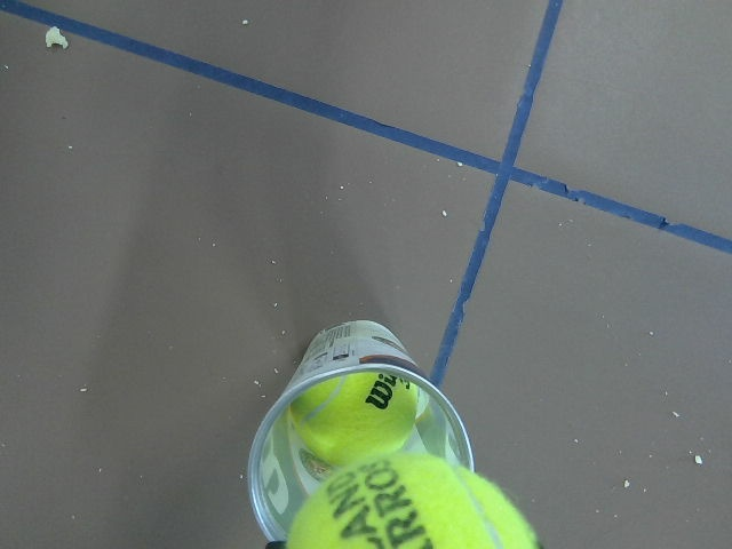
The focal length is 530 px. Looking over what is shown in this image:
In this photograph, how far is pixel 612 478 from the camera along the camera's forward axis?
0.399 meters

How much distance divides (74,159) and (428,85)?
263 millimetres

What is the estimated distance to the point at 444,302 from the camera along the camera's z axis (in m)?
0.394

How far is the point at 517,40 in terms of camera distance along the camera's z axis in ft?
1.291

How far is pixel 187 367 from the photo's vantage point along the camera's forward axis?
15.31 inches

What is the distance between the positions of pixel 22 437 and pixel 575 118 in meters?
0.469

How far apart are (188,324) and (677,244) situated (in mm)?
369

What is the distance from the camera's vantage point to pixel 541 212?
1.296 ft

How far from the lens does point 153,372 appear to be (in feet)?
1.273

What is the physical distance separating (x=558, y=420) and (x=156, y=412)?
0.297m

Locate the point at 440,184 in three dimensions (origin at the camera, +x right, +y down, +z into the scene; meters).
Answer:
(0.055, -0.069, 0.393)

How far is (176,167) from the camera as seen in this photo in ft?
1.270

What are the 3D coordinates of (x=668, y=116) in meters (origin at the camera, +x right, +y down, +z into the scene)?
(0.226, -0.121, 0.397)

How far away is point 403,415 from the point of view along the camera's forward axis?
267mm

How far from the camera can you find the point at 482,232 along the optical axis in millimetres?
394

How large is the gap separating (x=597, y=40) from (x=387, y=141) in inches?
6.87

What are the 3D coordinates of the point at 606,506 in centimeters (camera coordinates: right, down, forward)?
(18.1, 17.2, 39.9)

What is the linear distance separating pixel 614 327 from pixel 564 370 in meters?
0.049
